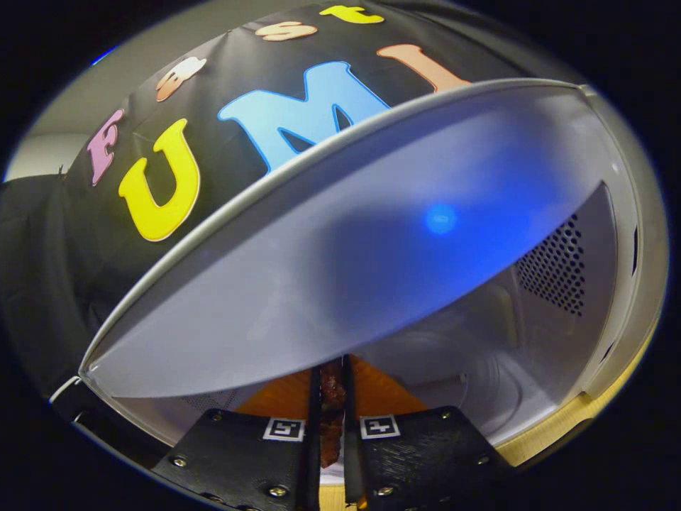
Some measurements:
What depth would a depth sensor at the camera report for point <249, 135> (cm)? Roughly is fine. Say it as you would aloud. Forty-one centimetres
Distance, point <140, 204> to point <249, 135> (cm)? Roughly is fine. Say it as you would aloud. Thirty-six centimetres
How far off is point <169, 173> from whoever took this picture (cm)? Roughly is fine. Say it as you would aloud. Forty-two centimetres
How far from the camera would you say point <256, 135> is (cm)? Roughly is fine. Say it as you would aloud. Forty-one centimetres
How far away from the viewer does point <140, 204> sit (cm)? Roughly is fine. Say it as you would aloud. Forty-three centimetres
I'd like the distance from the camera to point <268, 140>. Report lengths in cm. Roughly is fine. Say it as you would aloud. Forty-two centimetres
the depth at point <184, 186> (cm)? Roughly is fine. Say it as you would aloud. Forty-three centimetres
